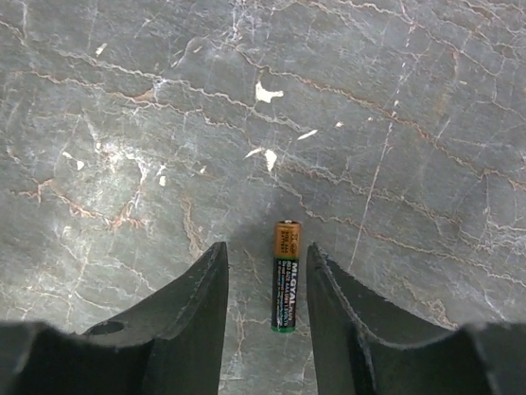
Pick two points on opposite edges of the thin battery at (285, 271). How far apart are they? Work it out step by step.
True size ≈ 4.5 cm
Opposite edges: (282, 332), (288, 220)
Size in the image = √((288 - 282)² + (332 - 220)²) = 112 px
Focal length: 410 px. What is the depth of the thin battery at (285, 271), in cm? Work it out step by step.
Distance = focal length × true size / size in the image = 410 × 4.5 / 112 = 16.5 cm
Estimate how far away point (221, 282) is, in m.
0.121
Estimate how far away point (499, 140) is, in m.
0.167
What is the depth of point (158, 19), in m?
0.152
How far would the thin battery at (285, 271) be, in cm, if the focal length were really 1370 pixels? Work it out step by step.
Distance = focal length × true size / size in the image = 1370 × 4.5 / 112 = 55.0 cm
